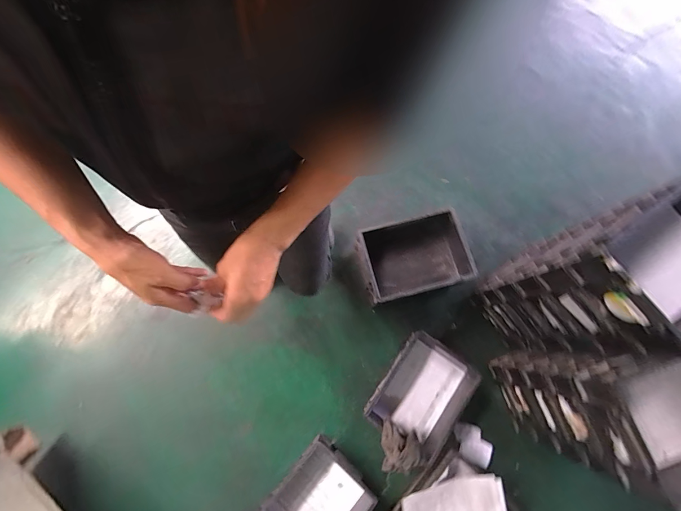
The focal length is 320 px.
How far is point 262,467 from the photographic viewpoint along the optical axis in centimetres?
108.0

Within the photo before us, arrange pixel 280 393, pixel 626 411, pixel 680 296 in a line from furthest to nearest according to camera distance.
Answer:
1. pixel 280 393
2. pixel 680 296
3. pixel 626 411

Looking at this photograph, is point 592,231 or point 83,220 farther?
point 592,231

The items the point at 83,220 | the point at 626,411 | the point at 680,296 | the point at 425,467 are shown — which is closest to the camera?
the point at 83,220

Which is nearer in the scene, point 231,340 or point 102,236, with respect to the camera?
point 102,236

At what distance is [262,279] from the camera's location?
0.372m

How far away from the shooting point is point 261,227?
1.197ft

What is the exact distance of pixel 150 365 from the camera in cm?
119.7

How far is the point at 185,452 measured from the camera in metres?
1.102

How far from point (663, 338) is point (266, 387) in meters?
1.086

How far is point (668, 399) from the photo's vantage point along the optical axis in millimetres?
820

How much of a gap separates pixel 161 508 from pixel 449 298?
3.982 feet

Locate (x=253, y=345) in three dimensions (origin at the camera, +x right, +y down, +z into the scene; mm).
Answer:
(-322, 333, 1192)

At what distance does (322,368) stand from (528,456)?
768mm

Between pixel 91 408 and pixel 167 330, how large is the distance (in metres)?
0.385

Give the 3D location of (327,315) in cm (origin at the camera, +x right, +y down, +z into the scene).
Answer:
(-4.8, 22.9, 122.7)

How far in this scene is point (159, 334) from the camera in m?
1.211

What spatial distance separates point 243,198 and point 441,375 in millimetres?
1003

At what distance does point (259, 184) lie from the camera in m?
0.458

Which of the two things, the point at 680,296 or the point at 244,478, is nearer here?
the point at 680,296

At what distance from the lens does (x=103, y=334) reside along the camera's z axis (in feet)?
4.010

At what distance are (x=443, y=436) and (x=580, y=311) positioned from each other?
2.088 ft

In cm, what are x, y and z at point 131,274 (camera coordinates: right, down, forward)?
(-21.0, 1.9, 32.3)
